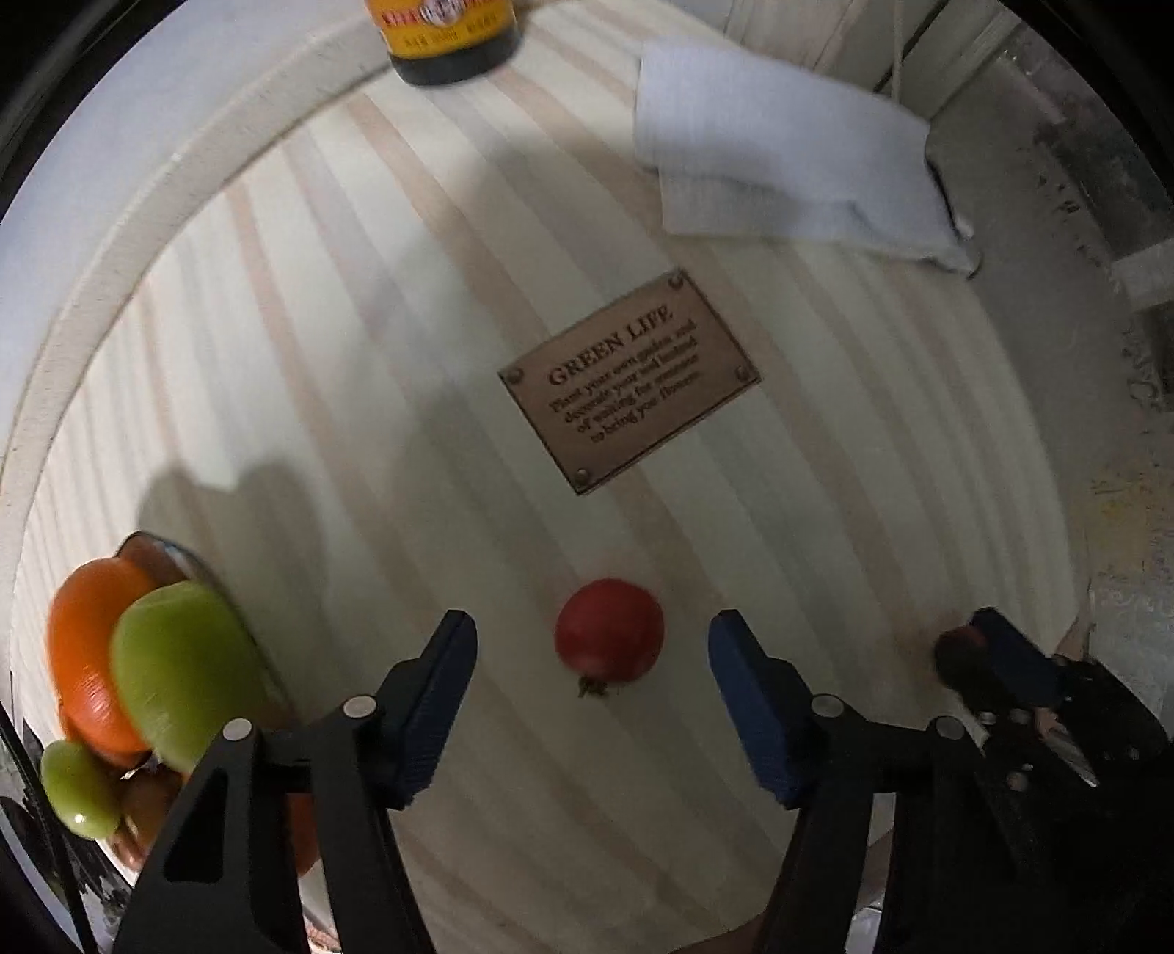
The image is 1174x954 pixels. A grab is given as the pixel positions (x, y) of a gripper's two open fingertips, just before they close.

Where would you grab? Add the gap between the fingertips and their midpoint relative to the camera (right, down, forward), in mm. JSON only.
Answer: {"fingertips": [[537, 573], [659, 682]], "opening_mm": 53, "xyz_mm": [3, 41, 136]}

